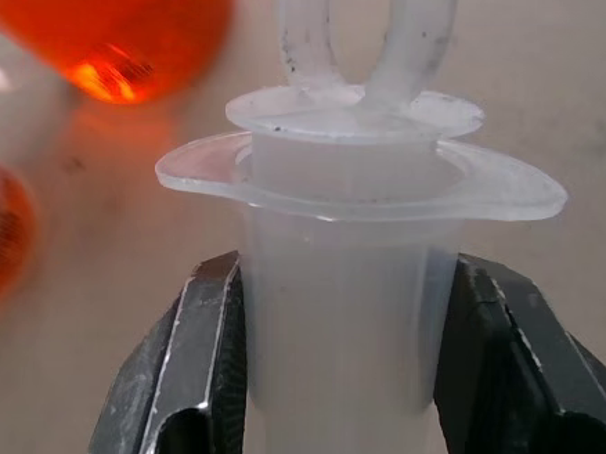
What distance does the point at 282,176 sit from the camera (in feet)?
0.242

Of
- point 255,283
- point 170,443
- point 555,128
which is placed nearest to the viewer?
point 170,443

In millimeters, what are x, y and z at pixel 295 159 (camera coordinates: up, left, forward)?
(9, 1, 73)

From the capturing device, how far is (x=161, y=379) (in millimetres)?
62

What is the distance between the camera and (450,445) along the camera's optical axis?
0.076 m

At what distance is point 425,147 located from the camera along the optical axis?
0.070 metres

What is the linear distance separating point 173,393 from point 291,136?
34mm

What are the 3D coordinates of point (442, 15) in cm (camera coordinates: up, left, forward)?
(2.5, -1.7, 6.7)

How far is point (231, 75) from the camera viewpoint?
0.607ft

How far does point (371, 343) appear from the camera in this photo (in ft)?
0.259

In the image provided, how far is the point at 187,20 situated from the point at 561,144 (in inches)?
4.72

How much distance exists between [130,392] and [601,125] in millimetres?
143

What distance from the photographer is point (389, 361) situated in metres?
0.080

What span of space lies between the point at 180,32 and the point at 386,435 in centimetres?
14.5

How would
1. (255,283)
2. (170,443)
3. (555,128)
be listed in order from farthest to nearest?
1. (555,128)
2. (255,283)
3. (170,443)

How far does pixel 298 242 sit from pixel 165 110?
133mm

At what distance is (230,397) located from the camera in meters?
0.065

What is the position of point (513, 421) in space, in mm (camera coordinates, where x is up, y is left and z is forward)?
(-23, -24, 63)

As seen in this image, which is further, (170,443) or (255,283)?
(255,283)

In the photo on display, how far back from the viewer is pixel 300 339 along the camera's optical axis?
0.260 feet

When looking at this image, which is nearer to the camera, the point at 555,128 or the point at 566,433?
the point at 566,433
